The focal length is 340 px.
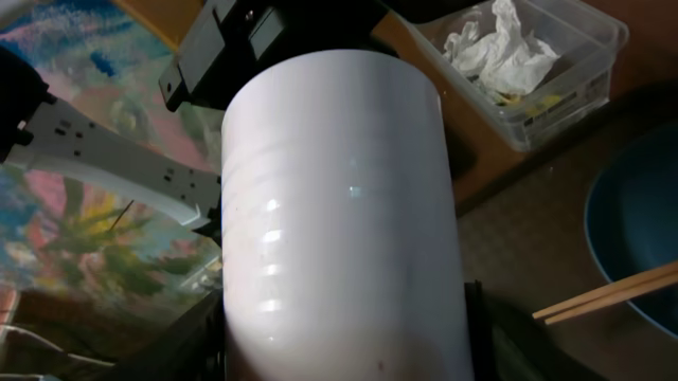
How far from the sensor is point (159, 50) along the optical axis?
847mm

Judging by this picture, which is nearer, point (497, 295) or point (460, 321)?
point (460, 321)

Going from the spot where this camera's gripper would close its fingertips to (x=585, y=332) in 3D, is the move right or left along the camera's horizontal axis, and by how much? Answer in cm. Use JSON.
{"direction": "right", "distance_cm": 22.0}

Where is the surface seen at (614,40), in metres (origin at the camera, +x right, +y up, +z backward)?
(0.253, 0.134, -0.308)

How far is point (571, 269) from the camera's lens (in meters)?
0.326

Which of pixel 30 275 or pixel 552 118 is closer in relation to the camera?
pixel 552 118

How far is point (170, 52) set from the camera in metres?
0.857

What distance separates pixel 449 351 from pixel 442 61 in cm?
42.0

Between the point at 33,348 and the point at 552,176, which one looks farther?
the point at 33,348

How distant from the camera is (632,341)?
0.281 meters

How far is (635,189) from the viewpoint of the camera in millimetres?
314

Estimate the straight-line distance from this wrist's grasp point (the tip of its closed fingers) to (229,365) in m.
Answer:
0.030

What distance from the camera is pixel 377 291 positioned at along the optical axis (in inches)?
2.56

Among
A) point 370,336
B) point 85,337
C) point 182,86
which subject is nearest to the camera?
point 370,336

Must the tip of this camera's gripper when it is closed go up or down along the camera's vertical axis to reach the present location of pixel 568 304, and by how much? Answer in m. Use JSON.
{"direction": "down", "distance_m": 0.054}

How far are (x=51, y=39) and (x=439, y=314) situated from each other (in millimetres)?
1034

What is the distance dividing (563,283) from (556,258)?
0.024 m

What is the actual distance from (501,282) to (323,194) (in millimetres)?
349

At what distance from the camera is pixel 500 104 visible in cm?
41.6

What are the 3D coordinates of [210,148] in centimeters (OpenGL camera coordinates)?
(-38.9, 12.5, -106.6)

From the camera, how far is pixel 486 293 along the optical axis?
360 millimetres

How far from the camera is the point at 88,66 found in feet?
2.699

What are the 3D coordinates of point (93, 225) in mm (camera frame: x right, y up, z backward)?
(-835, -128, -1176)

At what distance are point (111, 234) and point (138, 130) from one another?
488mm

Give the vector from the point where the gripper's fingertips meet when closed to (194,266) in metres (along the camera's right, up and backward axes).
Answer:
(-0.604, -0.296, -1.370)

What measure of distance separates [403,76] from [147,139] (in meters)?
1.069

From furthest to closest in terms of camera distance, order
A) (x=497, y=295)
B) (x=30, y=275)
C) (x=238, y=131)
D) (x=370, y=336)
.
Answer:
1. (x=30, y=275)
2. (x=497, y=295)
3. (x=238, y=131)
4. (x=370, y=336)
